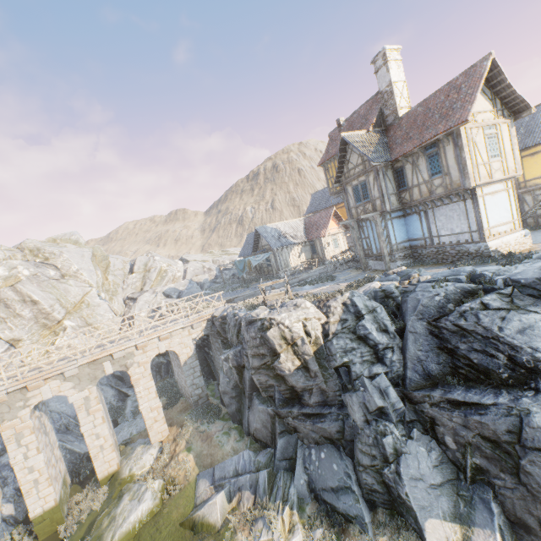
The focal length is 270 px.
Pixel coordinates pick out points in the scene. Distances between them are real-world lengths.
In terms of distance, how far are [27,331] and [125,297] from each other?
10.1 meters

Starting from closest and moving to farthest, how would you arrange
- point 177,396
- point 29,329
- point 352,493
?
point 352,493, point 177,396, point 29,329

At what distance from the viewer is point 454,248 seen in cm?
1577

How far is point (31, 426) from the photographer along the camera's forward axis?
1410cm

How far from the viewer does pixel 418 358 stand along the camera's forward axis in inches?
433

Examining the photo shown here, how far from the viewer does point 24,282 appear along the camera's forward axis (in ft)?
89.1

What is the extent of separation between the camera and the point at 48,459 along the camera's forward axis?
49.2ft

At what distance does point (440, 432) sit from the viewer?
996cm

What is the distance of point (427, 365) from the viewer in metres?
10.8

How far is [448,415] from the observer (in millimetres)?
9719

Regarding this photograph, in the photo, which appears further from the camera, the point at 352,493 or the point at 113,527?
the point at 113,527

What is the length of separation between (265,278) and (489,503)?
25.8 metres

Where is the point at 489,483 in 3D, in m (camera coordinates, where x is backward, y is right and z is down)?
(-8.91, 7.23, 7.01)

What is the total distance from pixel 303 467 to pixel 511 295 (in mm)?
11254

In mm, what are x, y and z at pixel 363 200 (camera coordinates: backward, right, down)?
(-19641, 6721, -5064)

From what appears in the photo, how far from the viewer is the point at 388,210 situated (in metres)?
17.9

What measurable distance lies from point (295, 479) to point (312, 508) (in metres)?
1.23

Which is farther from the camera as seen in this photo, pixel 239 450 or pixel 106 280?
pixel 106 280

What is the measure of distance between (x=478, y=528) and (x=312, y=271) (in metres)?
21.3

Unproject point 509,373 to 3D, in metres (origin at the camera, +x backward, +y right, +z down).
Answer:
(-9.26, 8.17, 3.52)

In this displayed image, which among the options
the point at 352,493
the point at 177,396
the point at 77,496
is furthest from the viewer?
the point at 177,396

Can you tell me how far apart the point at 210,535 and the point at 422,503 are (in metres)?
8.21

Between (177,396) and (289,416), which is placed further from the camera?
(177,396)
